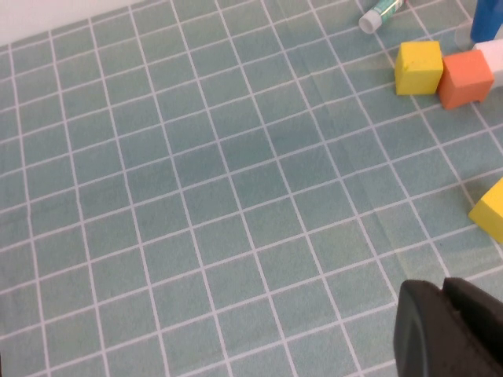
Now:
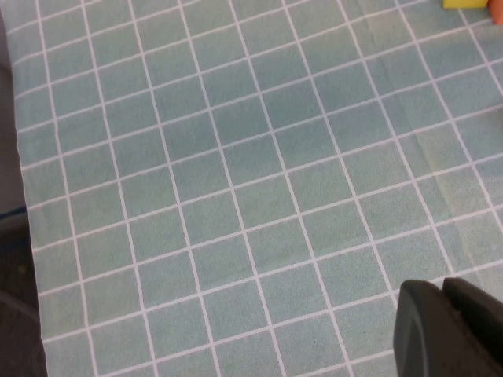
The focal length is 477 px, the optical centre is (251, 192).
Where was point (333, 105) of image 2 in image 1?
[299, 185]
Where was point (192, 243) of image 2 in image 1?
[162, 327]
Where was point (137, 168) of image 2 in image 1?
[108, 250]
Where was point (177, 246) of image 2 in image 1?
[147, 330]
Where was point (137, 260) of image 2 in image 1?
[106, 346]
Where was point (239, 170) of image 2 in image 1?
[209, 250]
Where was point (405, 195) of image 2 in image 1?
[369, 272]
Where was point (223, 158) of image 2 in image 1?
[194, 238]
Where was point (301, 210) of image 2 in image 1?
[270, 289]
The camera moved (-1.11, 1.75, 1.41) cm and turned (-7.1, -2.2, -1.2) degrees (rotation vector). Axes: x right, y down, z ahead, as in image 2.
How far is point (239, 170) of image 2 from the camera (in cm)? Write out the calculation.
Same point in image 1: (209, 250)
Lens distortion: small
Corrected for the turn = (209, 250) rotated by (7.1, 2.2, 1.2) degrees = (227, 190)
Shift in y = 190 - 170 = 20 px
Pixels from centre = 190 - 192 = -2 px
Depth = (focal length * move down - pixels from centre * move ahead) / shift = (477 * 1.75 - (-2) * 1.41) / 20 = (834.75 - (-2.82)) / 20 = 837.57 / 20 = 41.9 cm
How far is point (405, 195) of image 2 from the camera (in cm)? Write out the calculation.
Same point in image 1: (369, 272)
Lens distortion: small
Corrected for the turn = (369, 272) rotated by (7.1, 2.2, 1.2) degrees = (386, 215)
Shift in y = 215 - 195 = 20 px
Pixels from centre = 215 - 192 = 23 px
Depth = (focal length * move down - pixels from centre * move ahead) / shift = (477 * 1.75 - 23 * 1.41) / 20 = (834.75 - 32.43) / 20 = 802.32 / 20 = 40.1 cm
